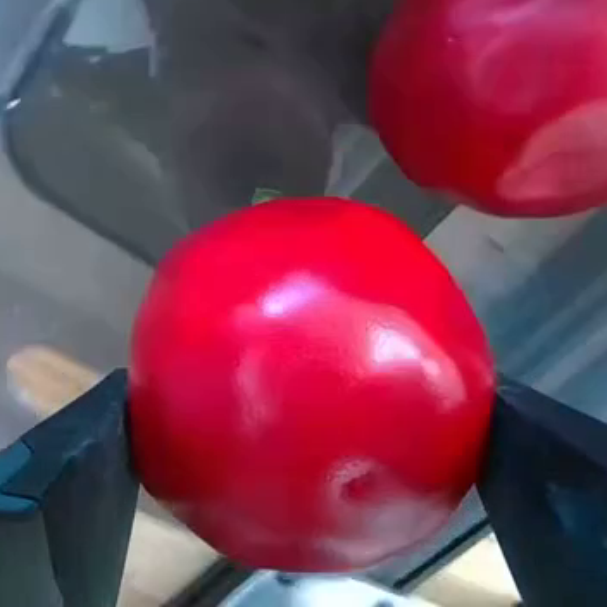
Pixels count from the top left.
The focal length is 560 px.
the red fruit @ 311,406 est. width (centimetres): 5.8
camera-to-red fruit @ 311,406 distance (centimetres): 8.1
